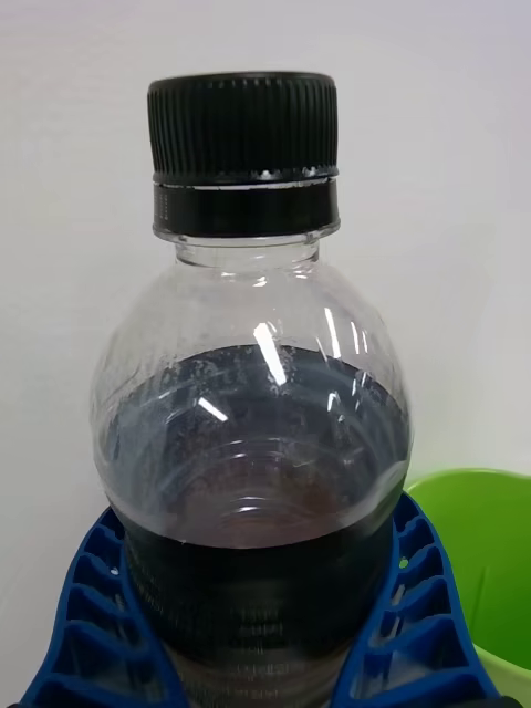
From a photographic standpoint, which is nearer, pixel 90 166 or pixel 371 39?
pixel 90 166

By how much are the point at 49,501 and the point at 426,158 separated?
27.0cm

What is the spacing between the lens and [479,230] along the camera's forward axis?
0.994 ft

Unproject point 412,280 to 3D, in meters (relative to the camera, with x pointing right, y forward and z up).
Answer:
(0.095, 0.280, 0.049)

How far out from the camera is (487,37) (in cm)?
24.9

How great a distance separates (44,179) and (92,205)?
0.76 inches

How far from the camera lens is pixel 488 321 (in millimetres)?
347

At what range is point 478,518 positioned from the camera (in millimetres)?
363

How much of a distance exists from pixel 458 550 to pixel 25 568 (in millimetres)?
336

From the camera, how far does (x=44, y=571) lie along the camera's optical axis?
201mm

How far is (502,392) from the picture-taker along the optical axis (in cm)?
39.2

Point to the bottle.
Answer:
[248, 444]

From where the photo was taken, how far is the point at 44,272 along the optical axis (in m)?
0.176

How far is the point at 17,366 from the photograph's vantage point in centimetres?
18.0

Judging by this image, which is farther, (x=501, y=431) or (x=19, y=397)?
(x=501, y=431)

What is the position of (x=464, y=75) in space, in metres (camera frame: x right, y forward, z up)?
(0.116, 0.249, 0.162)

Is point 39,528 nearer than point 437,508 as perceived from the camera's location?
Yes

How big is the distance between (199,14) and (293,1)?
46 mm
